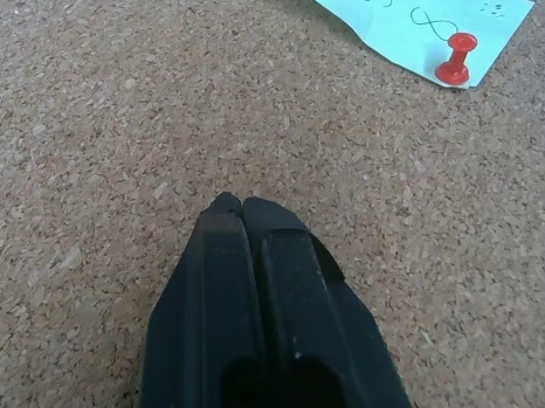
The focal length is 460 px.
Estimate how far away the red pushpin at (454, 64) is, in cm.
11.7
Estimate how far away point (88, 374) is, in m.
0.088
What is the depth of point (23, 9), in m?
0.146
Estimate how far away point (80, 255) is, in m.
0.101
